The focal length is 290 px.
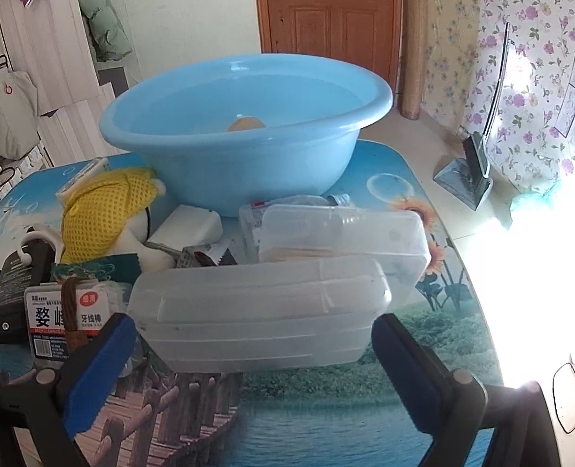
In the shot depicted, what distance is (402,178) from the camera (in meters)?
0.28

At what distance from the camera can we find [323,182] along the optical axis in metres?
0.22

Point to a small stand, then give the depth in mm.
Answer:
(469, 173), 1141 mm

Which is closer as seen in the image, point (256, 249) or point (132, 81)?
point (256, 249)

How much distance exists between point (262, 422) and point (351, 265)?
0.304 ft

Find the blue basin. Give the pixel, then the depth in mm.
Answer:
(248, 140), 141 mm

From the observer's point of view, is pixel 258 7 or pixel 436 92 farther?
pixel 436 92

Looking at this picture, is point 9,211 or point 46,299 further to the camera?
point 9,211

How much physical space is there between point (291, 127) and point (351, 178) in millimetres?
145

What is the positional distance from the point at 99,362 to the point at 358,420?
12.7 centimetres

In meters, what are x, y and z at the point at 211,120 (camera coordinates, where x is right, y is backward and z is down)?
(-0.088, -0.316, -0.135)

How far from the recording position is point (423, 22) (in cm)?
120.9

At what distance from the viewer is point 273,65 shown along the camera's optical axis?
12.25 inches

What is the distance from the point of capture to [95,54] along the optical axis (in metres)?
0.89

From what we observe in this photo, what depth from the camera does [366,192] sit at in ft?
0.86

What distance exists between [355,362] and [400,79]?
6.427ft

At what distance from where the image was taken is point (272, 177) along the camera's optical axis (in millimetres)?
188

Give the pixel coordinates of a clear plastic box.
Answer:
(262, 314)

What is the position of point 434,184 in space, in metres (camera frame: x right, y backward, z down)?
(0.675, -1.181, -0.218)

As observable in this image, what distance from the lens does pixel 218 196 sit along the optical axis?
0.20 metres
